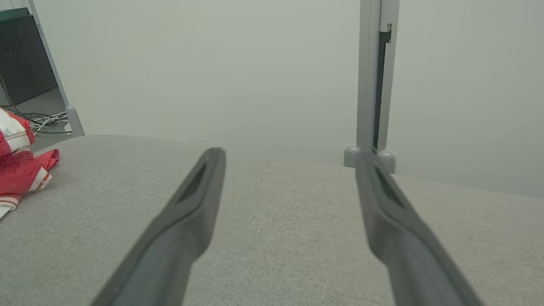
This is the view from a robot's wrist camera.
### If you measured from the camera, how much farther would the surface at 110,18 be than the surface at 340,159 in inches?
roughly 4.6 inches

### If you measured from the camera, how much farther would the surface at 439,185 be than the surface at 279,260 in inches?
roughly 4.0 inches

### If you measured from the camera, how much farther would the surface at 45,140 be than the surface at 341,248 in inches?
roughly 44.4 inches

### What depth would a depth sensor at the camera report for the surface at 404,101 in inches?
roughly 24.3 inches

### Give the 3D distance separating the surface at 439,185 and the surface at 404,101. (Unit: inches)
roughly 10.8 inches

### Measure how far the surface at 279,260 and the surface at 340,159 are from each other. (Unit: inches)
roughly 19.1 inches

